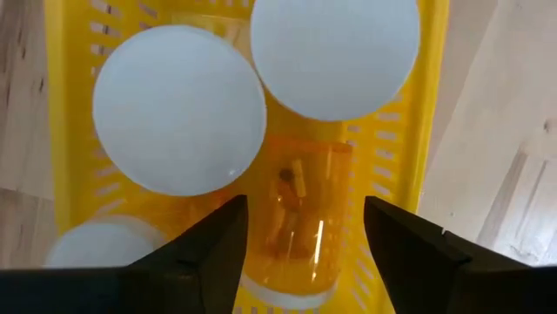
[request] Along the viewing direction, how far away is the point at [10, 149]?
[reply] About 5.4 inches
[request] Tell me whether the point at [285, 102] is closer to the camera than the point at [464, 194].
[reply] Yes
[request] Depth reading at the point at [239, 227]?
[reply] About 3.6 inches
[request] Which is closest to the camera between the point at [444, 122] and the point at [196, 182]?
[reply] The point at [196, 182]
